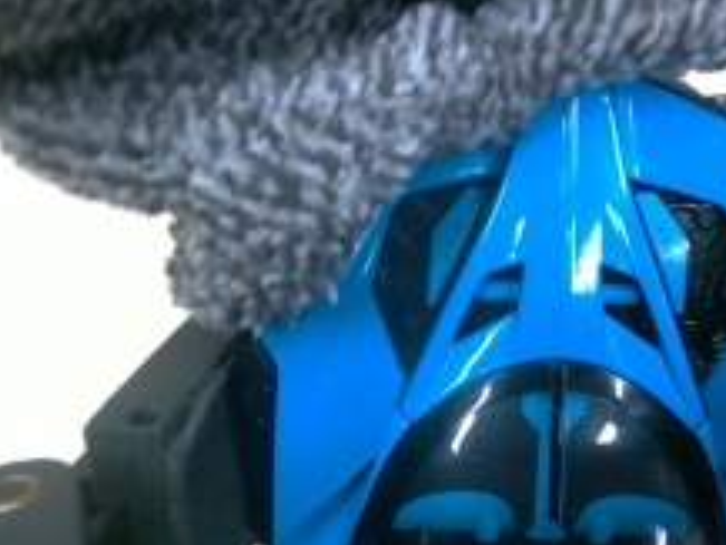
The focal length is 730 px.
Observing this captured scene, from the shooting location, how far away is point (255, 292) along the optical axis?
71 mm

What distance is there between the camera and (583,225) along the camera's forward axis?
2.54 inches

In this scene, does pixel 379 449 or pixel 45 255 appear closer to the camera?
pixel 379 449

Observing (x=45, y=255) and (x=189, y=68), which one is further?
(x=45, y=255)

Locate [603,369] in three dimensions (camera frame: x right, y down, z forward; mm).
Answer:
(22, 9, 65)

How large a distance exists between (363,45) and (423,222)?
1.7 centimetres

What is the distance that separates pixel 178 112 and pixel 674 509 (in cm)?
5.8

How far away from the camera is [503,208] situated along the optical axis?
0.07 m

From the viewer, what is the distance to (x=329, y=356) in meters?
0.07

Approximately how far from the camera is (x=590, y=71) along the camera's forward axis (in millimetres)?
64

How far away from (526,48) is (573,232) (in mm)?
17

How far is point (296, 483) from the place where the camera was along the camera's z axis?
2.84 inches

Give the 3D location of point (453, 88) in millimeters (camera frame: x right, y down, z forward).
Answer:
(8, -17, 66)

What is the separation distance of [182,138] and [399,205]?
0.02m

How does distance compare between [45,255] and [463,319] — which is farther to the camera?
[45,255]

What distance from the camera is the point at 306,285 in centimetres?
6.6

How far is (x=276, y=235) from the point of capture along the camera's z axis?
6.8cm

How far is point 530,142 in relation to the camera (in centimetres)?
6.4

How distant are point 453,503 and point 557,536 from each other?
10mm

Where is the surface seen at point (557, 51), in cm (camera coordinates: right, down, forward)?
(1.8, -2.0, 6.5)

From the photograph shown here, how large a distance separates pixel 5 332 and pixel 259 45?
0.15 m
